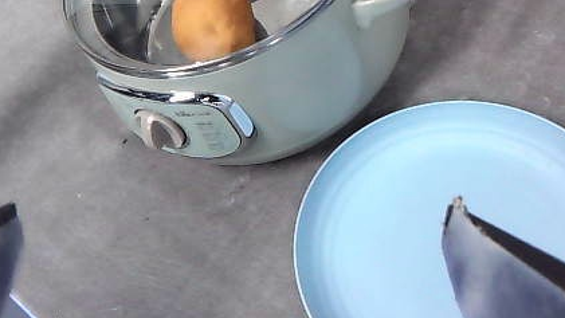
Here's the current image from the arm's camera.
In this photo, with respect to the plate @ <372, 277>, does the orange-brown oval potato @ <211, 18> appear left or right?
left
Regarding the picture, is the plate @ <372, 277> down or up from the orange-brown oval potato @ <211, 18>?
down
